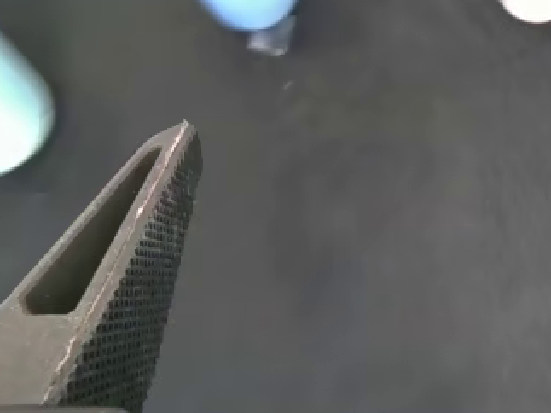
What's the as-the-crow-flies distance from pixel [362, 116] to pixel [116, 279]?
Options: 72.6 inches | 37.7 inches | 10.2 inches | 19.6 inches
Answer: 10.2 inches
need distance pixel [529, 176] to pixel [498, 311]
Options: 3.3 inches | 1.1 inches | 1.9 inches | 5.7 inches
Answer: 3.3 inches
From the camera, how far is pixel [116, 279]?
Options: 3.5 inches | 7.2 inches
Answer: 3.5 inches
How far does pixel [437, 345] lie from the point of view of this shot?
Options: 11.7 inches | 24.9 inches
Answer: 11.7 inches
Depth estimate for pixel [498, 311], please.
Options: 11.8 inches | 26.0 inches
Answer: 11.8 inches
